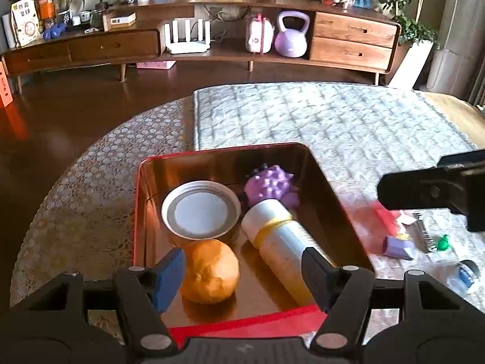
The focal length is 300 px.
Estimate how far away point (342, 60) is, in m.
1.57
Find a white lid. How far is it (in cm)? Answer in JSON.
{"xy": [268, 212], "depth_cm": 26.3}
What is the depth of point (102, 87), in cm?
164.4
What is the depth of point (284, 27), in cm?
153.0
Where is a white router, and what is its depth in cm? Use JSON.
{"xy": [201, 45], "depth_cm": 163.0}
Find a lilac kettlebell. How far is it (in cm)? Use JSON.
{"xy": [290, 43], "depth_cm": 152.0}
